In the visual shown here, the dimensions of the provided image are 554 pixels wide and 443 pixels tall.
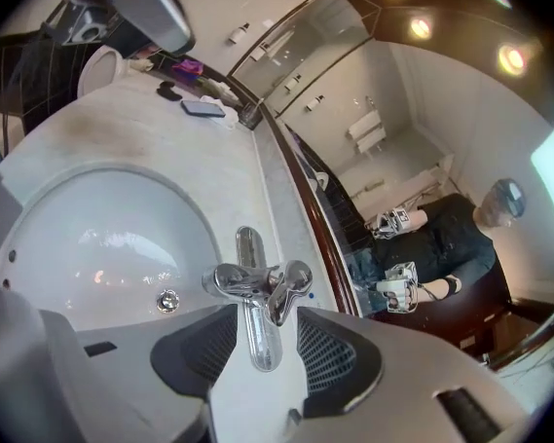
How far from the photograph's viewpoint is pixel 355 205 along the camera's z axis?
65.71 inches

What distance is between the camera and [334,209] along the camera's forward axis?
1862 mm

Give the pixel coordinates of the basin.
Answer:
(89,242)

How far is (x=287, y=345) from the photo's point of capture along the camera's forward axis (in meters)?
0.223

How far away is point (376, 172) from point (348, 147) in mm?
450

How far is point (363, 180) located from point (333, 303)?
1.818 meters

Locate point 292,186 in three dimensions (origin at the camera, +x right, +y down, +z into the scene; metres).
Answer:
(0.041, -0.092, 0.383)

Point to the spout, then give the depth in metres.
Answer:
(235, 282), 0.135 metres

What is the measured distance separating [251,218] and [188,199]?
148 millimetres

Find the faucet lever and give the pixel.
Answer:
(287, 290)

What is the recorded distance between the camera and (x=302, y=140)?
4.562 feet

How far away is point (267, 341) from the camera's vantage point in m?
0.201

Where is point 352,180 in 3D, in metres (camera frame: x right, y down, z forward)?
(0.950, -0.515, 1.727)

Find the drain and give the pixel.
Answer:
(167, 299)

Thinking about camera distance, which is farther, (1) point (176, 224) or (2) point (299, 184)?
(2) point (299, 184)

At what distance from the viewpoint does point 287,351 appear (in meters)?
0.214

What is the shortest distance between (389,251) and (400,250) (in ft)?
0.195

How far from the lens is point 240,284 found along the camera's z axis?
143 mm

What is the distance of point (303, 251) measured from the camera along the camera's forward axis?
30.5 centimetres

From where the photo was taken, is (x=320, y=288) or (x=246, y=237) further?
(x=246, y=237)

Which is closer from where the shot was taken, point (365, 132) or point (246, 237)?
point (246, 237)
